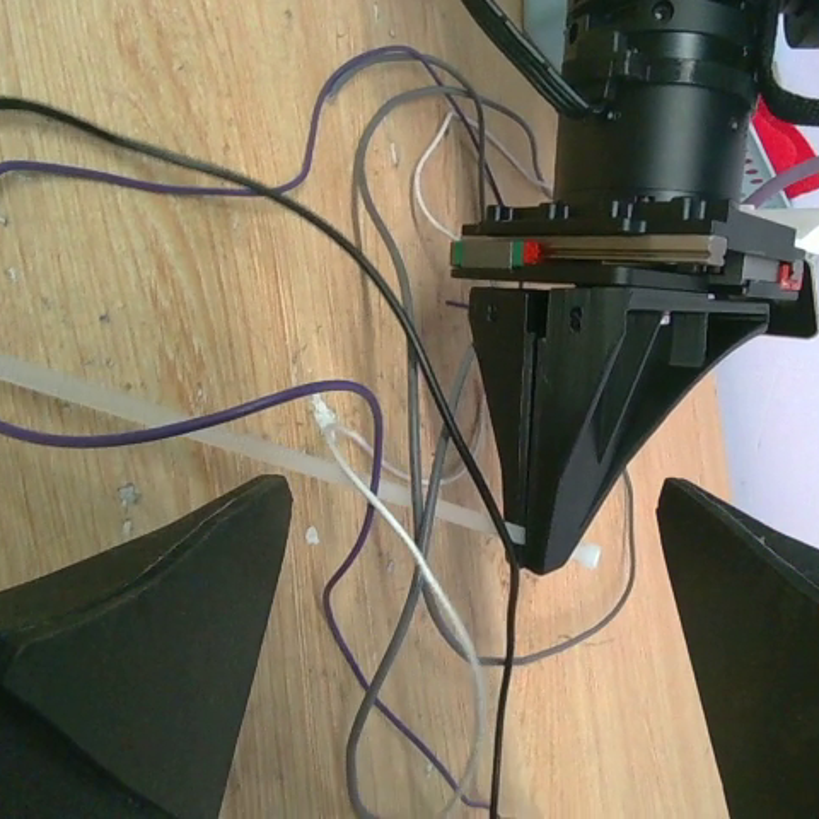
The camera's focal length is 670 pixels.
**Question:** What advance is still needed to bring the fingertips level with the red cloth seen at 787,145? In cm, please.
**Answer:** About 34.9 centimetres

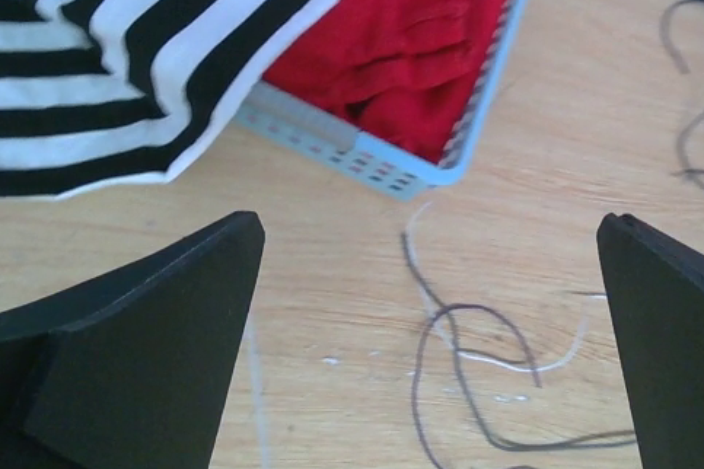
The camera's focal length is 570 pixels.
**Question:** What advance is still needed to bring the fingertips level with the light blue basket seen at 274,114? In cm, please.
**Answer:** About 13.6 centimetres

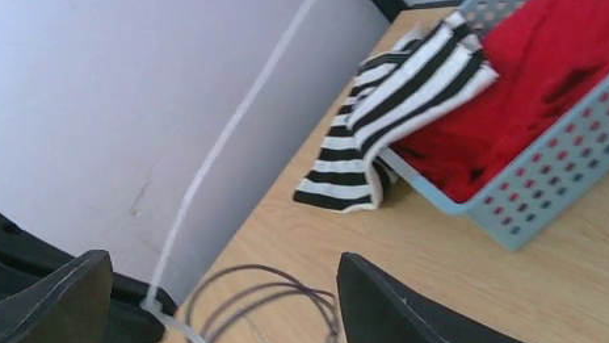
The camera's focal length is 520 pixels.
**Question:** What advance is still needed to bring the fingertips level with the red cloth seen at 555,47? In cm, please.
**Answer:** About 29.7 centimetres

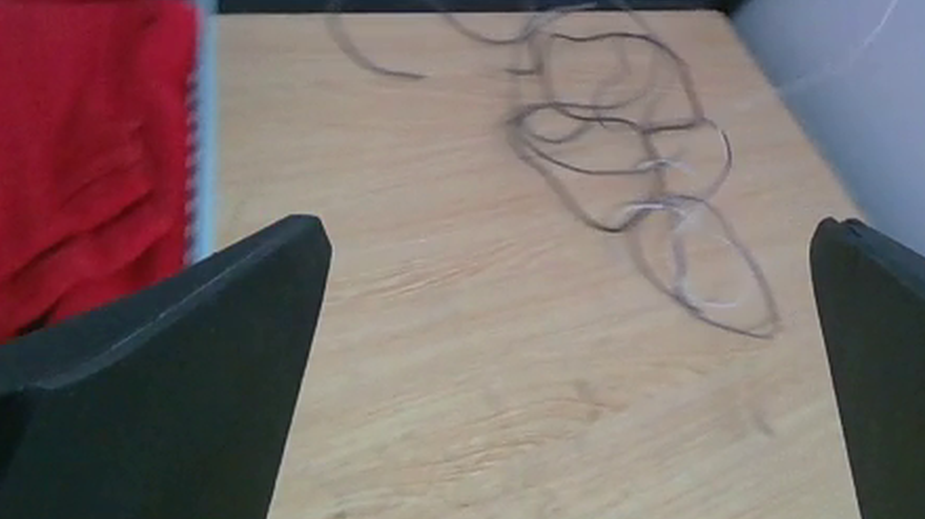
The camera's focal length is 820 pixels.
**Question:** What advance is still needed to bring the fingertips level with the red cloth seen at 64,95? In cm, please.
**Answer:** About 22.5 centimetres

